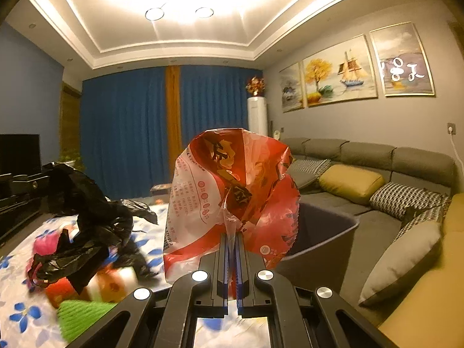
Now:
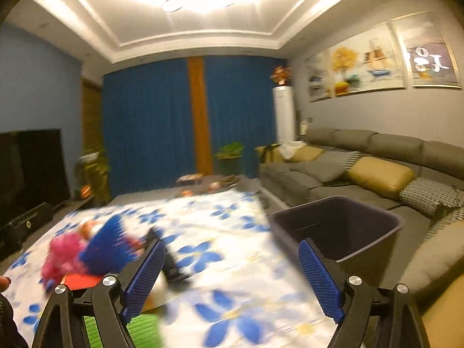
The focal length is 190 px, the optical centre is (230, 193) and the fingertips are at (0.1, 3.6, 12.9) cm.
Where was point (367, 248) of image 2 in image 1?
[314, 248]
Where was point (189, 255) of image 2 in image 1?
[159, 256]
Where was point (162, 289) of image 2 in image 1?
[133, 284]
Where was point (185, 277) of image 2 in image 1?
[154, 274]
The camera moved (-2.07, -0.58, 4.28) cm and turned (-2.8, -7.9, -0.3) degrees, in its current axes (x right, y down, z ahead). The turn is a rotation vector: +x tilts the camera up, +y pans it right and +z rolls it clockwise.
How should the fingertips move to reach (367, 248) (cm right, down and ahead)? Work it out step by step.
Match in image 1: (314, 248)
Lens distortion: too large to triangulate
Depth: about 21.1 cm
Right of the camera: about 19.5 cm
Down from the camera: about 7.9 cm
Offset = (right, down, depth) - fingertips = (19.5, 7.9, 21.1) - (0.1, 3.6, 12.9) = (19.4, 4.3, 8.2) cm
If I closed now, would that point be between the fingertips? no
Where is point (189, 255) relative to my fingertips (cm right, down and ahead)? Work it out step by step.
Match in image 1: (159, 256)
Lens distortion: too large to triangulate
Depth: about 36.9 cm
Right of the camera: about -8.4 cm
Down from the camera: about 12.7 cm
Offset = (right, down, depth) - fingertips = (-8.4, 12.7, 36.9) - (0.1, 3.6, 12.9) = (-8.5, 9.1, 24.0) cm
If I closed now, would that point be between the fingertips? no
